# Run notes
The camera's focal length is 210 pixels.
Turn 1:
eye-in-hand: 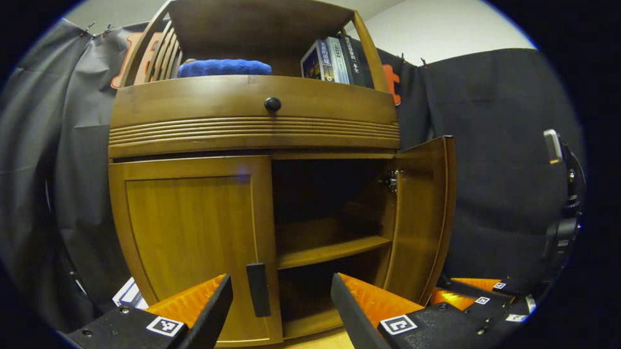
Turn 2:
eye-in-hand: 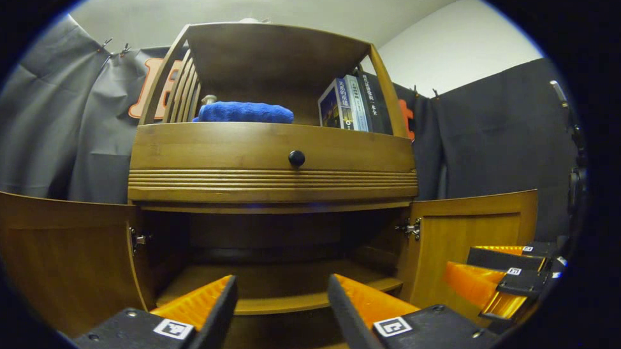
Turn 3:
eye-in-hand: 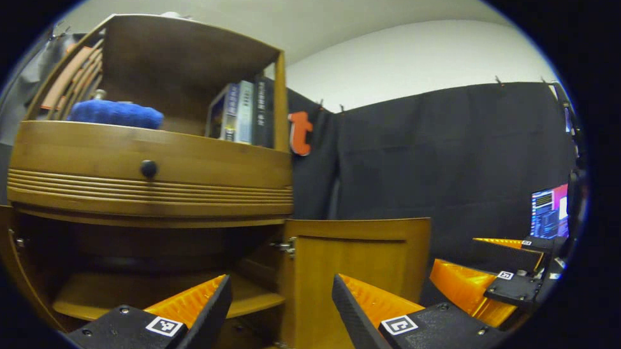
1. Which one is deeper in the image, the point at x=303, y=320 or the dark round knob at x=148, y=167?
The point at x=303, y=320.
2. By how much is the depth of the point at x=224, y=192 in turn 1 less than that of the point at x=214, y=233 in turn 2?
11.0 inches.
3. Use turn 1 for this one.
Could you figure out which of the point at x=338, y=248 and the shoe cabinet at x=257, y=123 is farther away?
The point at x=338, y=248.
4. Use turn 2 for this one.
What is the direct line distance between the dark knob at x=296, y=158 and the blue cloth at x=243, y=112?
5.9 inches.
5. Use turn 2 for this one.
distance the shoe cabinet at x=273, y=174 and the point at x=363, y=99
15.9 inches.
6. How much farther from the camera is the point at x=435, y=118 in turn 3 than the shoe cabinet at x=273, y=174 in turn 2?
16.7 inches.
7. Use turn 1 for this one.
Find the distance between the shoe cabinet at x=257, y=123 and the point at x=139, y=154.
7.5 inches.
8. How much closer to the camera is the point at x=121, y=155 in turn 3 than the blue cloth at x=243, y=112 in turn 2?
6.4 inches.
